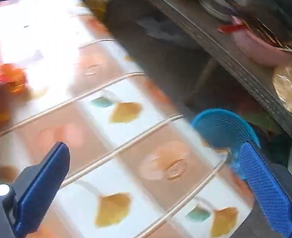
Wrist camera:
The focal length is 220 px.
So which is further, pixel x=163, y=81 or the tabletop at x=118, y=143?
pixel x=163, y=81
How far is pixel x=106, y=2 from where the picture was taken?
988 mm.
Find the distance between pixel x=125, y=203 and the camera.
246 mm, roughly.
